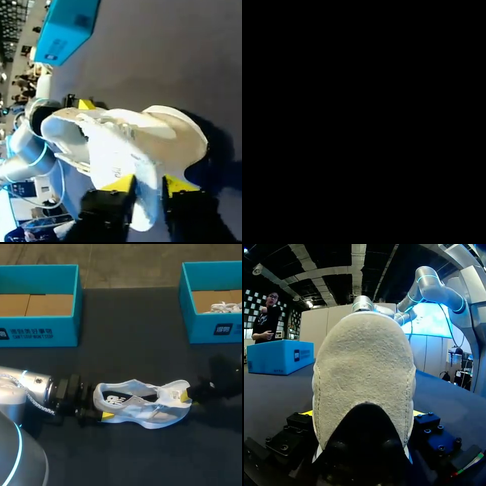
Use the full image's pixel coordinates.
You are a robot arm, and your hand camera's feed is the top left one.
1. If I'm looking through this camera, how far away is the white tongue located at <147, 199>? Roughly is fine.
10 cm.
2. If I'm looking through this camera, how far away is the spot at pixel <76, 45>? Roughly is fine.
49 cm.
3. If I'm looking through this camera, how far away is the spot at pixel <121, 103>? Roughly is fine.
28 cm.
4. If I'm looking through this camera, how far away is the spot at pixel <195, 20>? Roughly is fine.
16 cm.
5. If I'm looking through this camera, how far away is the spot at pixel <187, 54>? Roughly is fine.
17 cm.
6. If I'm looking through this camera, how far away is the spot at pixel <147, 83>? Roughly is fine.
23 cm.
